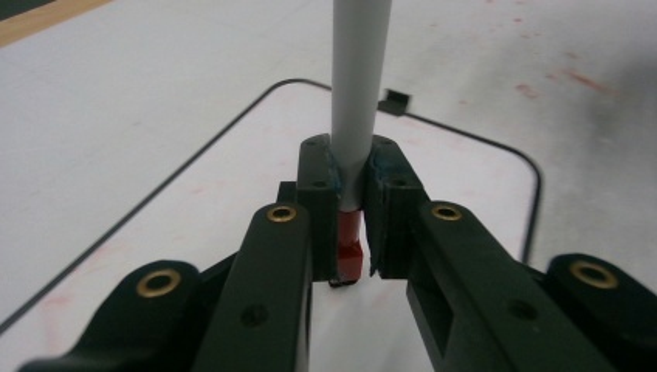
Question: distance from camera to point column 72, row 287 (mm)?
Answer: About 130 mm.

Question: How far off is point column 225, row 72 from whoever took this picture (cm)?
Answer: Roughly 23.2 cm.

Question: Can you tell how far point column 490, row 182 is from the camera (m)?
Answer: Roughly 0.165 m from the viewpoint.

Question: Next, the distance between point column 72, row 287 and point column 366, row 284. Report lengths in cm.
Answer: Straight line: 11.5 cm.

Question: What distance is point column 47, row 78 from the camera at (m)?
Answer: 0.225 m.

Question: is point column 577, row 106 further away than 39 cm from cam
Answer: nope

